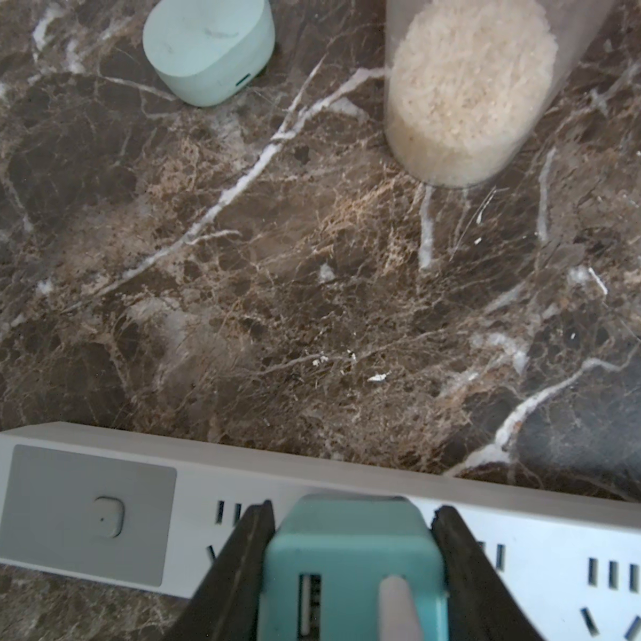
Adding atmospheric haze in post, where far objects fade toward gray, which of the teal adapter or the power strip would keep more of its original color?
the teal adapter
Splitting the picture with one vertical line so the power strip and the teal adapter land on different sides, which side gets the power strip: right or left?
right
Splitting the image down the middle, would the right piece hold more or less of the power strip than the left piece?
more
Which way does the teal adapter slide in the picture if it's pulled toward the rice jar, left or right?
right
For the quickest grab of the mint headset case at <209, 49>, should the gripper parked at the right or left edge of the picture be used?
left
Does a band rising from the image's bottom edge touch the teal adapter before it touches the rice jar?
yes
